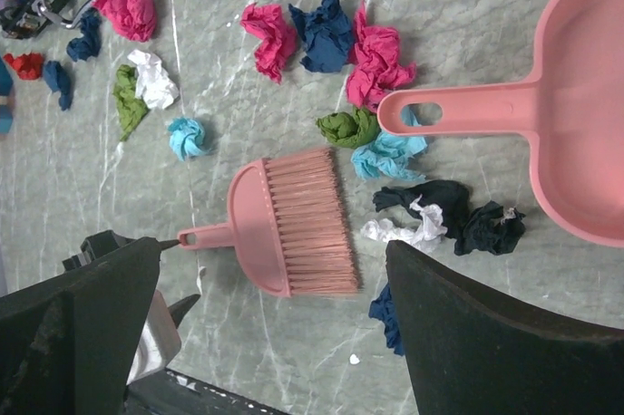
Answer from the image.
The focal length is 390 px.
**Question:** Which way should the pink dustpan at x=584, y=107 be pushed to move it toward the nearest side edge of the photo, left or right? Return JSON.
**Answer:** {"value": "right"}

**Question:** Suppose I mirror this picture across its vertical axis. Would the pink dustpan then appear on the right or left? Return JSON.
**Answer:** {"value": "left"}

